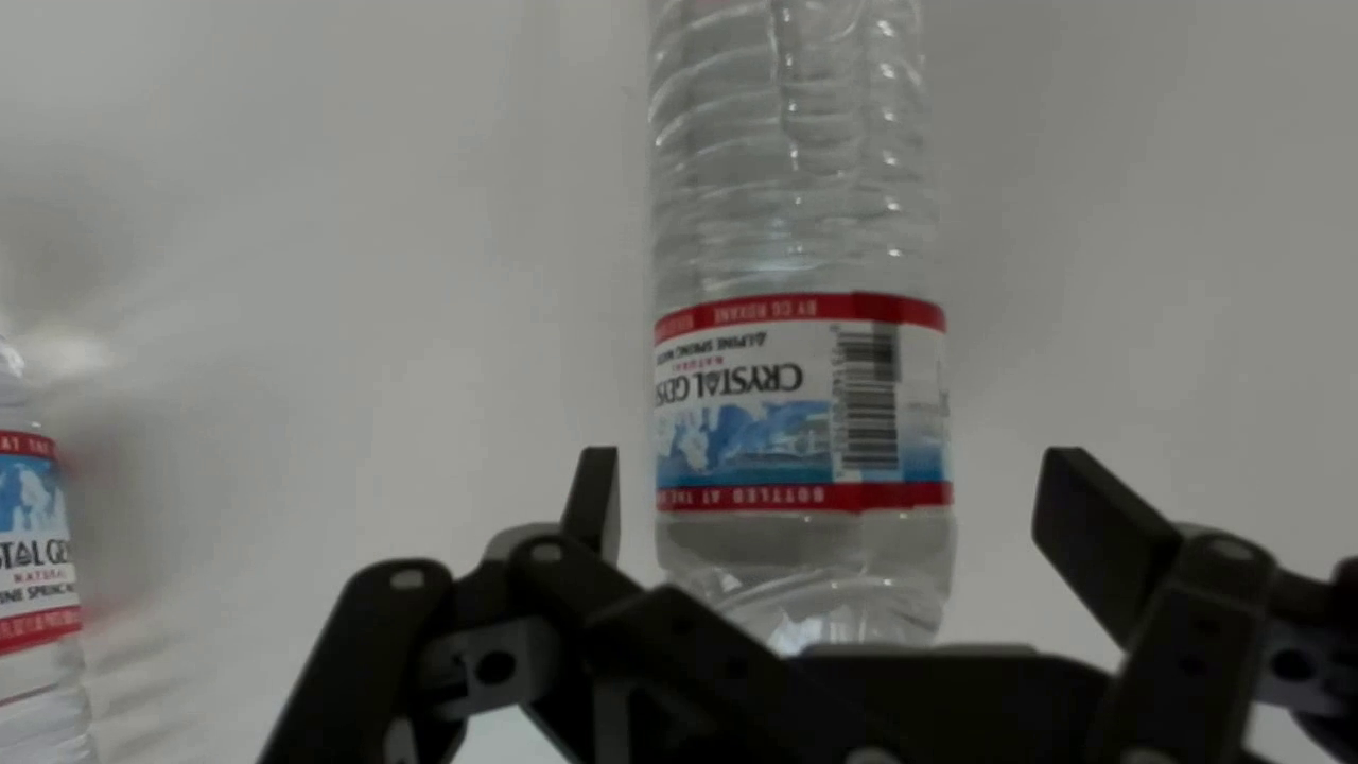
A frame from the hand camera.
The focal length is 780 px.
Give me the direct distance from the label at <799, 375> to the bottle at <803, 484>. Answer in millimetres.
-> 20 mm.
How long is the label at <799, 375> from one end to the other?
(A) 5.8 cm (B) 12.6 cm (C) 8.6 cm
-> (A) 5.8 cm
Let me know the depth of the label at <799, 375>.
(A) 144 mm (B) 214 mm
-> (A) 144 mm
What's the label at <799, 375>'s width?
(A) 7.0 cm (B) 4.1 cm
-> (B) 4.1 cm
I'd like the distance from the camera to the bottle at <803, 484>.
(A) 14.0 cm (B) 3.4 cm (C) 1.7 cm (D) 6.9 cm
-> (A) 14.0 cm
